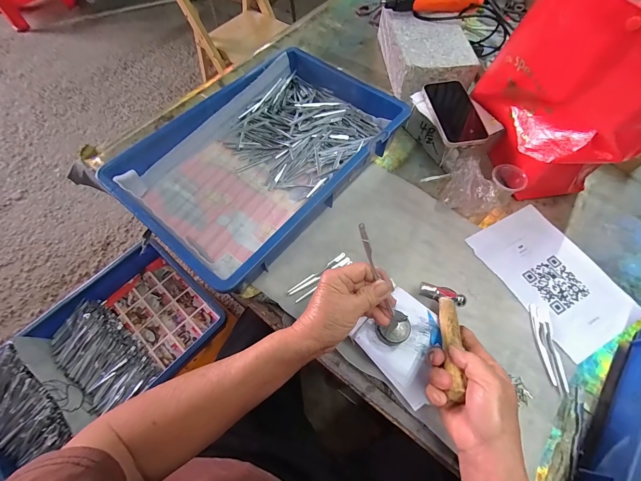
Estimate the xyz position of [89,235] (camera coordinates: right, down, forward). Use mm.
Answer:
(-804, -16, 1033)

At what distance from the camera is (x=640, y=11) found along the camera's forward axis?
27.3 cm

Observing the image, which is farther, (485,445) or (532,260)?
(532,260)

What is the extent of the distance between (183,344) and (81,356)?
0.18 meters

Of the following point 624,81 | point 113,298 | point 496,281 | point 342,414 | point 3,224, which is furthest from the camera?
point 3,224

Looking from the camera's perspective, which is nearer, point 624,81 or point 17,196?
point 624,81

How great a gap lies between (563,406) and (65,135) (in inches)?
65.67

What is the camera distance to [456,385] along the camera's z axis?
28.3 cm

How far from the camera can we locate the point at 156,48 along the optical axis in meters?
1.38

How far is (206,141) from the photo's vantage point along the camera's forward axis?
529 mm

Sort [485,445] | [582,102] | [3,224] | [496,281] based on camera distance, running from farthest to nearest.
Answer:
[3,224] → [496,281] → [582,102] → [485,445]

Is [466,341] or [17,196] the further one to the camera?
[17,196]

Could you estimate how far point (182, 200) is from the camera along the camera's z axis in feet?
1.60

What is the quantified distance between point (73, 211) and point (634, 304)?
145.8cm

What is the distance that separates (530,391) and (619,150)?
0.32 metres

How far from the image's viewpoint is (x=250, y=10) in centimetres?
109.2

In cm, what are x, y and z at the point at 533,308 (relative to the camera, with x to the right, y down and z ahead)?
(29.9, 9.6, 41.7)

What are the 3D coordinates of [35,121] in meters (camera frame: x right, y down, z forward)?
(-1.117, -0.465, 1.163)

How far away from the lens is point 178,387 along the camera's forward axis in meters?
0.28

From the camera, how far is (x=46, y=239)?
0.99 m

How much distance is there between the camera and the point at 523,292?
0.43m

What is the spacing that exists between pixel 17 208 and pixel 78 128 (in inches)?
15.84

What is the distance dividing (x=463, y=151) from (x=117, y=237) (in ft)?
3.57
